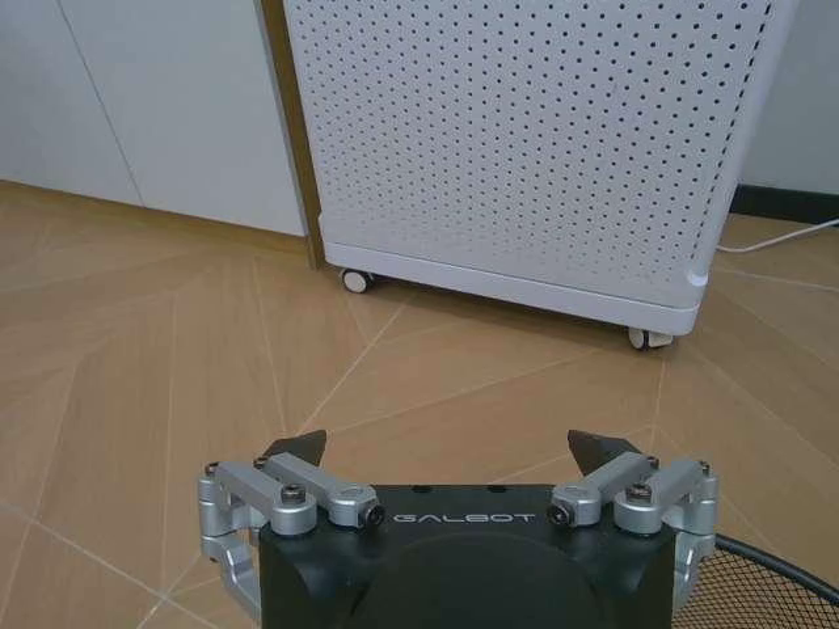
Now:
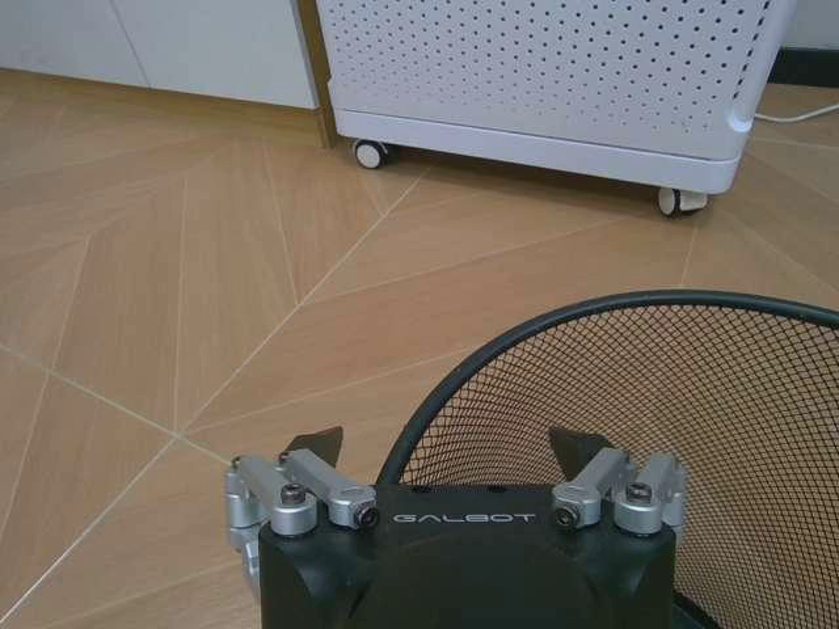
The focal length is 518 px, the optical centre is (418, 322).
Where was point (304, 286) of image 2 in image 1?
[295, 421]
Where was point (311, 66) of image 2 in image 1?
[303, 200]
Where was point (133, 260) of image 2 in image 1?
[121, 389]
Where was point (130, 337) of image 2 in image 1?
[118, 478]
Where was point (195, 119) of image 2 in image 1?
[186, 234]
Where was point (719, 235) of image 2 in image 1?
[686, 368]
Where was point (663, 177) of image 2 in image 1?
[632, 320]
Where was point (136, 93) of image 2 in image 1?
[128, 206]
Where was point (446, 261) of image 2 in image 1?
[432, 395]
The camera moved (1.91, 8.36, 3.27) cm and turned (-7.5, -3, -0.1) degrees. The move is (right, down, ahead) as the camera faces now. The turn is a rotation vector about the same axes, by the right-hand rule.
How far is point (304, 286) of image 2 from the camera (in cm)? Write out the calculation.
Match in image 1: (295, 421)
Lens distortion: small
With the camera's turn undone = (295, 421) rotated by (7.5, 3, 0.1) degrees = (325, 351)
Shift in y = 351 - 286 = 65 px
Pixels from centre = 351 - 322 = 29 px
Depth = (focal length * move down - pixels from centre * move ahead) / shift = (518 * 8.36 - 29 * 3.27) / 65 = (4330.48 - 94.83) / 65 = 4235.65 / 65 = 65.2 cm
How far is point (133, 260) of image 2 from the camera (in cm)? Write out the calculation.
Match in image 1: (121, 389)
Lens distortion: small
With the camera's turn undone = (121, 389) rotated by (7.5, 3, 0.1) degrees = (158, 319)
Shift in y = 319 - 260 = 59 px
Pixels from centre = 319 - 322 = -3 px
Depth = (focal length * move down - pixels from centre * move ahead) / shift = (518 * 8.36 - (-3) * 3.27) / 59 = (4330.48 - (-9.81)) / 59 = 4340.29 / 59 = 73.6 cm
